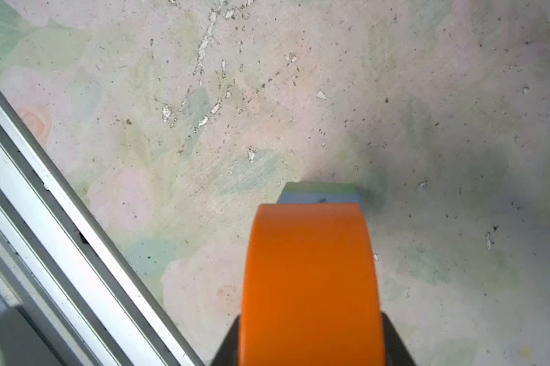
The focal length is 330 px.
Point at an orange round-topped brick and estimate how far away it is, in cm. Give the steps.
Pixel: (310, 359)
Edge pixels: (241, 312), (380, 312)
Size in pixels = 380 - 241 = 139 px
Physical size ~ 3.1 cm
Depth = focal length * physical size / size in pixels = 330 * 3.1 / 139 = 7.4 cm
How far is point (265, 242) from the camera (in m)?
0.084
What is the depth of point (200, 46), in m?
0.230
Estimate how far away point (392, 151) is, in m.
0.230
